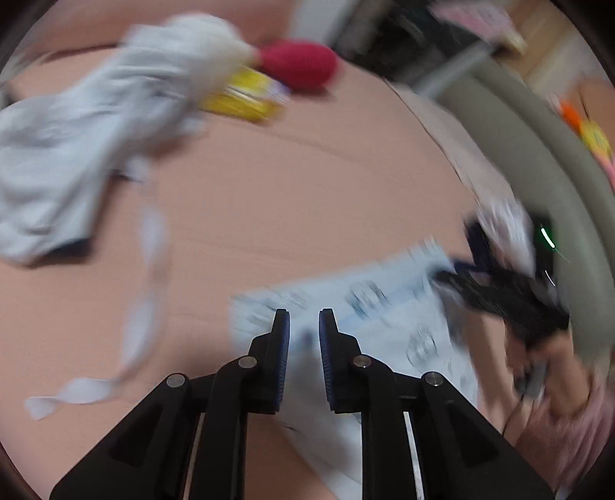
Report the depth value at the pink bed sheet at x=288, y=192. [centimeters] 22.1 centimeters
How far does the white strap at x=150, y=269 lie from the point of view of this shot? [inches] 5.3 inches
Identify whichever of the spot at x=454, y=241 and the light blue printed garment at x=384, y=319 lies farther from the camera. the spot at x=454, y=241
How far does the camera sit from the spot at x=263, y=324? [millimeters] 151 millimeters
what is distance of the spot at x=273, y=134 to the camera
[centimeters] 26.0 centimeters
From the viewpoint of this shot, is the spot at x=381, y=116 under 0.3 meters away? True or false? false
